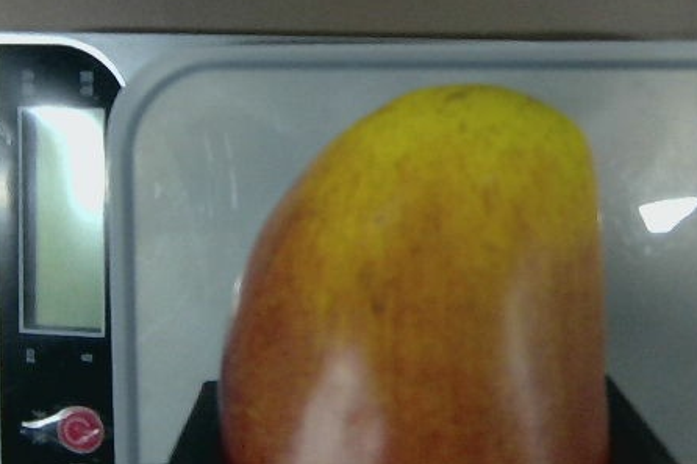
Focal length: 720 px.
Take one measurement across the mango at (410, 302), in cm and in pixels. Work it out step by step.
Physical size ≈ 7.5 cm
Endpoints: (239, 302), (602, 302)
Size in the image = 602 − 239 = 363 px
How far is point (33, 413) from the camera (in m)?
0.195
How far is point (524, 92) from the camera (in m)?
0.172
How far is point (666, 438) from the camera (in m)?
0.178
